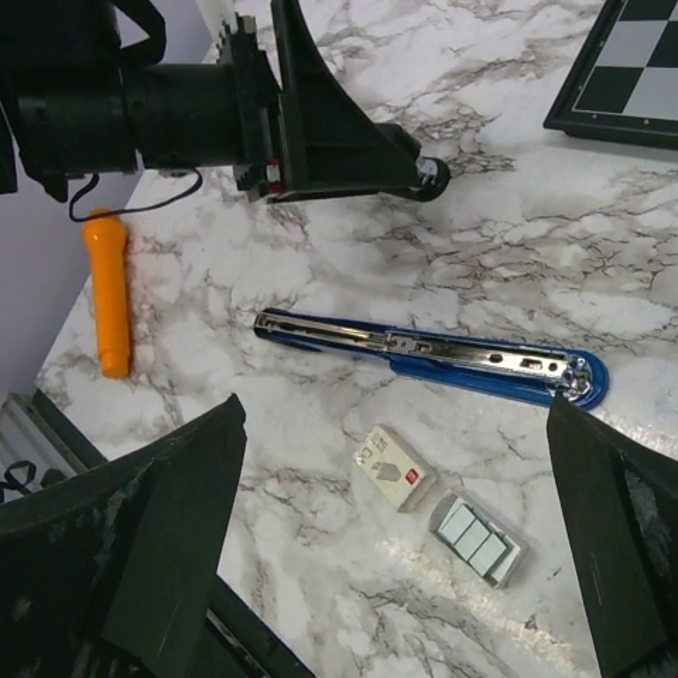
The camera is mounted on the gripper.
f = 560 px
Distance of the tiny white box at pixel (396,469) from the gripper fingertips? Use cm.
About 22.0 centimeters from the tiny white box at pixel (396,469).
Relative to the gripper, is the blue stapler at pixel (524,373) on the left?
No.
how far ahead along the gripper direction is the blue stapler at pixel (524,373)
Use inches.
Something like 4.5 inches.
